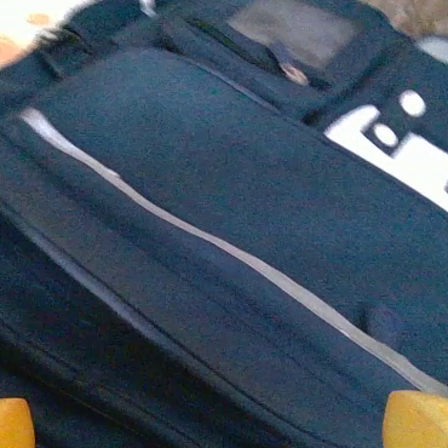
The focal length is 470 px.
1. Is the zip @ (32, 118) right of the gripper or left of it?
left
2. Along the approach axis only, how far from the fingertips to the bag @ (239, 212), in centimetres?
approx. 13.6 cm
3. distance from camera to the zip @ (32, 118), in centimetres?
approx. 22.8 cm
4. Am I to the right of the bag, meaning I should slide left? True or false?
false
